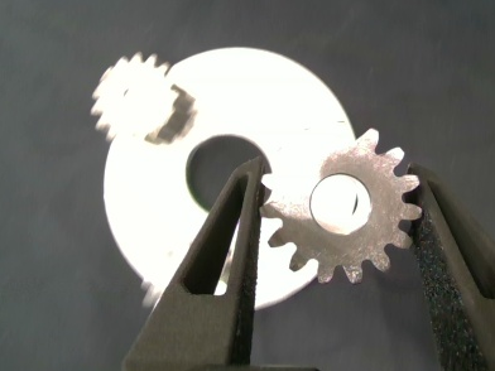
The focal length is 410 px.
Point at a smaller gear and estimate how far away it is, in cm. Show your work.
Location: (133, 94)
Endpoints: (133, 57), (135, 136)
Apparent size = √((135 - 133)² + (136 - 57)²) = 79 px
Actual size ≈ 4.0 cm
Depth = focal length · actual size / apparent size = 410 · 4.0 / 79 = 20.8 cm
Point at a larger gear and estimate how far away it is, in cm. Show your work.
Location: (339, 249)
Endpoints: (277, 245), (418, 182)
Apparent size = √((418 - 277)² + (245 - 182)²) = 154 px
Actual size ≈ 4.0 cm
Depth = focal length · actual size / apparent size = 410 · 4.0 / 154 = 10.6 cm
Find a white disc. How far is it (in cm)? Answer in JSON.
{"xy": [265, 102], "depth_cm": 23.0}
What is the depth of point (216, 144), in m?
0.234
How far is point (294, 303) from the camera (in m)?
0.227
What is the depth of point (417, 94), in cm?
22.9
